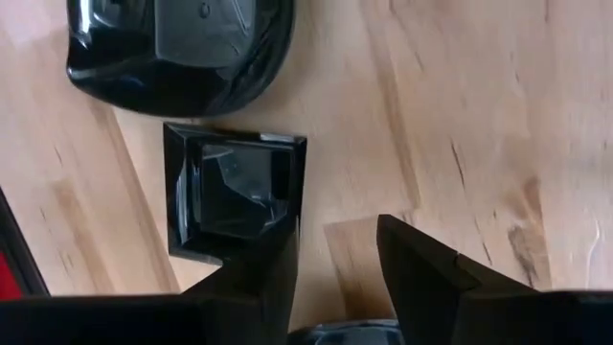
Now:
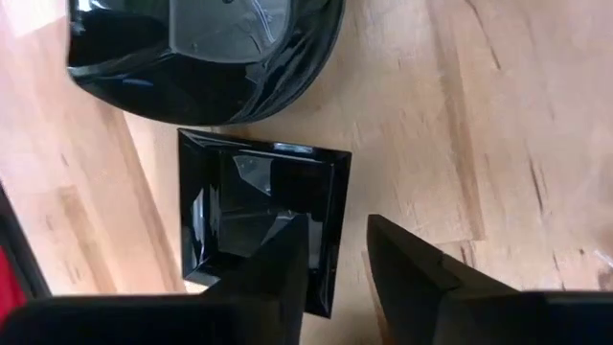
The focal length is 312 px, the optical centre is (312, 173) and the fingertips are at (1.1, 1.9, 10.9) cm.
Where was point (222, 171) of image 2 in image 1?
[202, 159]
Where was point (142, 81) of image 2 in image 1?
[134, 82]
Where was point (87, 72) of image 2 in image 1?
[87, 75]
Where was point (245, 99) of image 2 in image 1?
[219, 96]
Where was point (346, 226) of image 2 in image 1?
[305, 201]
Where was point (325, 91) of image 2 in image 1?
[286, 89]
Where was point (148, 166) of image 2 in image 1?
[137, 156]
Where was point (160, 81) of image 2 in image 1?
[148, 82]
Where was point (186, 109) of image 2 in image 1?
[170, 105]
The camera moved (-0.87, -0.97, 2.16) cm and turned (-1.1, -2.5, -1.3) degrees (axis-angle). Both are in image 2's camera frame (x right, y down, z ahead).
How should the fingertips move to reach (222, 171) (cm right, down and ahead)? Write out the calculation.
In image 1: (202, 159)
Lens distortion: small
Without the rotation = (202, 159) rotated by (1.1, 2.5, 1.3) degrees = (217, 151)
Shift in y = 151 - 171 = -20 px
Pixels from centre = 151 - 173 = -22 px
Depth = (focal length × move down - pixels from centre × move ahead) / shift = (312 × (-0.97) - (-22) × 2.16) / (-20) = (-302.64 - (-47.52)) / (-20) = -255.12 / (-20) = 12.8 cm
Right of the camera = (x - centre x) × depth / focal length = (222 - 312) × 12.8 / 312 = -3.7 cm
Down from the camera = (y - centre y) × depth / focal length = (171 - 173) × 12.8 / 312 = -0.1 cm
Offset = (right, down, depth) - fingertips = (-3.7, -0.1, 12.8) - (1.1, 1.9, 10.9) = (-4.8, -2.0, 1.9) cm
Between the fingers? no
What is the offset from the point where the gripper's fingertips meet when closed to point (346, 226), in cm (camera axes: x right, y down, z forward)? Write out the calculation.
In image 1: (305, 201)
Lens distortion: small
Without the rotation = (305, 201) rotated by (1.1, 2.5, 1.3) degrees = (318, 195)
Shift in y = 195 - 226 = -31 px
Pixels from centre = 195 - 173 = 22 px
Depth = (focal length × move down - pixels from centre × move ahead) / shift = (312 × (-0.97) - 22 × 2.16) / (-31) = (-302.64 - 47.52) / (-31) = -350.16 / (-31) = 11.3 cm
Right of the camera = (x - centre x) × depth / focal length = (346 - 312) × 11.3 / 312 = 1.2 cm
Down from the camera = (y - centre y) × depth / focal length = (226 - 173) × 11.3 / 312 = 1.9 cm
Offset = (right, down, depth) - fingertips = (1.2, 1.9, 11.3) - (1.1, 1.9, 10.9) = (0.1, 0.0, 0.4) cm
Between the fingers? yes
